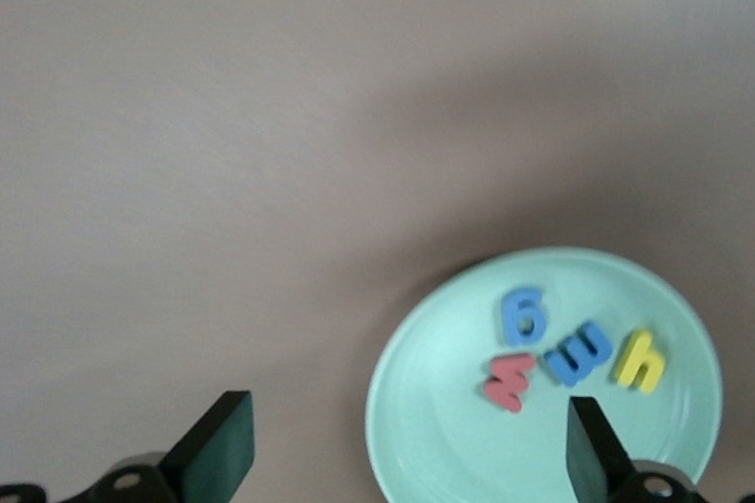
The side of the gripper that the pale mint-green round plate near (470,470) is on is the right.
In the wrist camera image, the vertical offset of the pale mint-green round plate from the gripper's pointing line is 4.1 inches down.
Along the gripper's pointing direction, the pale mint-green round plate lies ahead of the fingertips by 6.0 inches.
